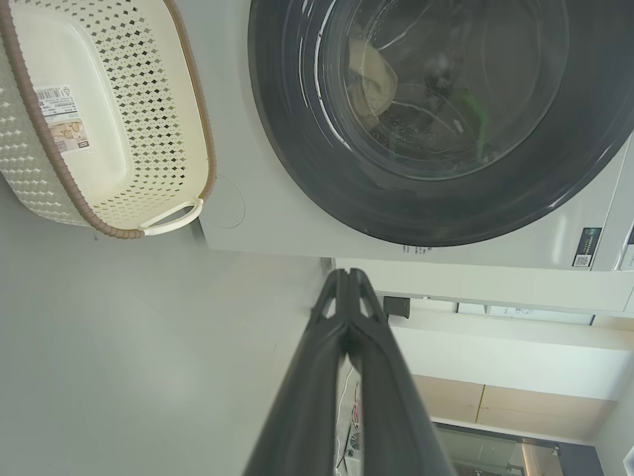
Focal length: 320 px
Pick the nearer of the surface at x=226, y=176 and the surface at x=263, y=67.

The surface at x=263, y=67.

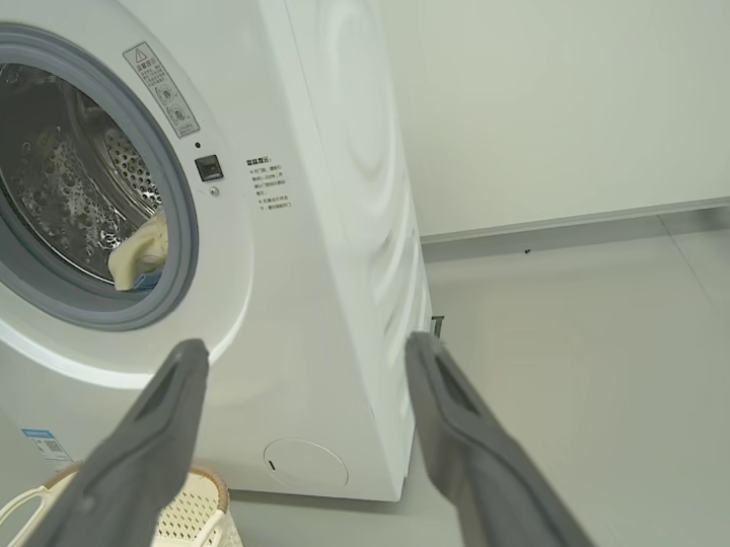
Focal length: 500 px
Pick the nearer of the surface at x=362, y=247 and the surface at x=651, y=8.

The surface at x=362, y=247.

